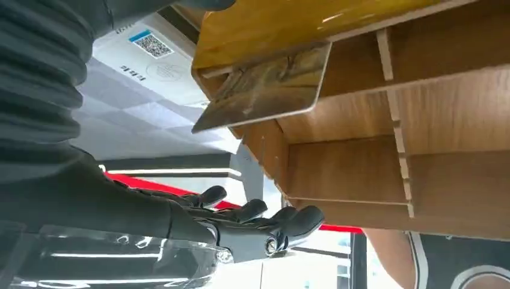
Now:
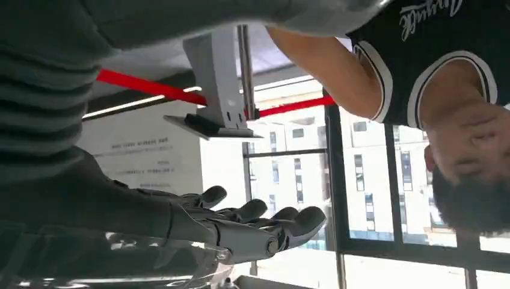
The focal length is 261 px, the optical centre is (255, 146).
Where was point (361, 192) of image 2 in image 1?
out of view
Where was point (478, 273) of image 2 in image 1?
out of view
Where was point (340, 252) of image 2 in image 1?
out of view
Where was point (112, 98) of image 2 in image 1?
[144, 160]
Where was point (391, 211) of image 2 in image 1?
out of view
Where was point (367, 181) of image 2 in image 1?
out of view
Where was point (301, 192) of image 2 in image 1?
out of view
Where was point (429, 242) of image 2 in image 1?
out of view
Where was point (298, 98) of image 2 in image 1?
hidden
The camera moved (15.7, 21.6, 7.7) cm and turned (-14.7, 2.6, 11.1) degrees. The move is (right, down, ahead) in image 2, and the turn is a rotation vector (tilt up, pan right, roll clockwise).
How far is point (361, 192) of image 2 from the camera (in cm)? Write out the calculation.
Match in image 1: out of view, so can't triangulate
Estimated depth ≈ 295.3 cm
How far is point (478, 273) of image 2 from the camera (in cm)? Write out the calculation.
Match in image 1: out of view, so can't triangulate
Estimated depth ≈ 241.9 cm
